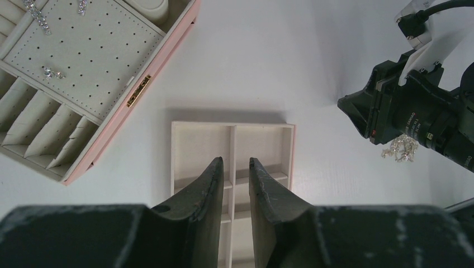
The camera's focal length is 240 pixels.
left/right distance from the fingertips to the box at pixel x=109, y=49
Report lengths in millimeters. Left 121mm
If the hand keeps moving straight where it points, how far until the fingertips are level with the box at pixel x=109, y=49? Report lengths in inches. Approximately 5.0in
